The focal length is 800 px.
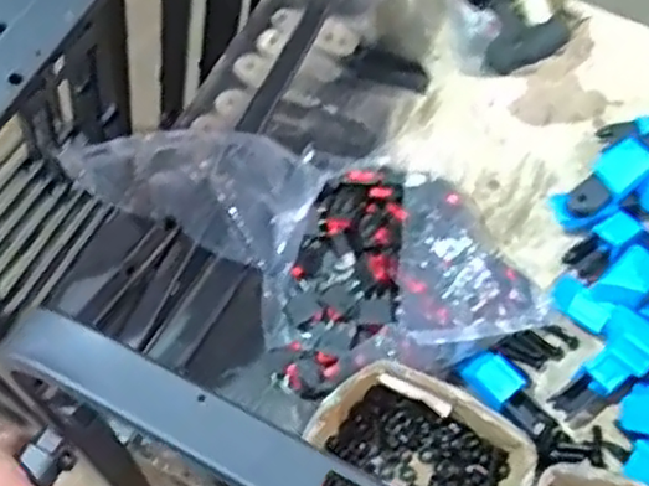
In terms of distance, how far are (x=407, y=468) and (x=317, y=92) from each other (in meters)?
0.381

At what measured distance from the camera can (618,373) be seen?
67.1 centimetres

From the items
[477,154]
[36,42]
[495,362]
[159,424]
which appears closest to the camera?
[159,424]

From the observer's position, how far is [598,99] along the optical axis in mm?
821

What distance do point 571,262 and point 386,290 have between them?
6.94 inches

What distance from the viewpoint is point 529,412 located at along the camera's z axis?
0.684 meters

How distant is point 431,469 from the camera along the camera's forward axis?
2.156 ft

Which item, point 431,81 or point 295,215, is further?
point 431,81

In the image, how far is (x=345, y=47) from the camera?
0.848 metres

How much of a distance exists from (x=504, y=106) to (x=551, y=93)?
0.206 feet

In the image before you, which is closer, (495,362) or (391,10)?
(495,362)

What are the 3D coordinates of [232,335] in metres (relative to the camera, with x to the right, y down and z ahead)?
(-0.081, 0.081, 0.705)

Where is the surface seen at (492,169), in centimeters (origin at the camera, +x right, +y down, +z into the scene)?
(16.2, -7.2, 78.7)

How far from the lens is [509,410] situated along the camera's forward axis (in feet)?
2.230

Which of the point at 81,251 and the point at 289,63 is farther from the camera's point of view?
the point at 289,63

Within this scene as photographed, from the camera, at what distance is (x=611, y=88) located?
83.4 cm

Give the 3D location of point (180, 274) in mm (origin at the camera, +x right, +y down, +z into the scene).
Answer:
(-130, 29, 721)

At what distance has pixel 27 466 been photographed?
519 millimetres

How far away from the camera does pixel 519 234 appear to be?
0.763 m

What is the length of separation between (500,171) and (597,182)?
0.096 meters

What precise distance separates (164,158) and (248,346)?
0.195m

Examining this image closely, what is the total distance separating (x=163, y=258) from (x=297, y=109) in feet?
0.688

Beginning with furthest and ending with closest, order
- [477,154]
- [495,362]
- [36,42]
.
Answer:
[477,154]
[495,362]
[36,42]
